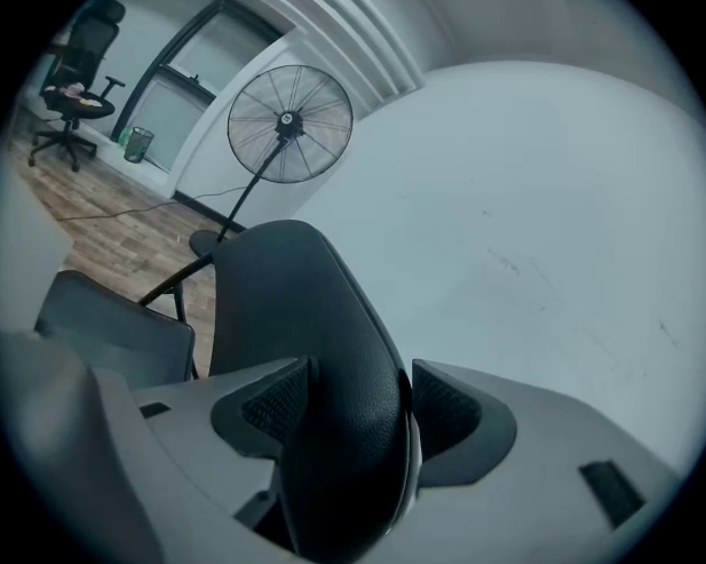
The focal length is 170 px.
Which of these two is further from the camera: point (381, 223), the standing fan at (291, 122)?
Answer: The standing fan at (291, 122).
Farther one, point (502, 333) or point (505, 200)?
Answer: Point (505, 200).
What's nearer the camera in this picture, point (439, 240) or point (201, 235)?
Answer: Point (439, 240).
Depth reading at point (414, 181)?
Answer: About 52.3 cm.
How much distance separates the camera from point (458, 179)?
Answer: About 41.4 cm.
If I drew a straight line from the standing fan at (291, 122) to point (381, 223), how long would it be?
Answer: About 94.5 cm.
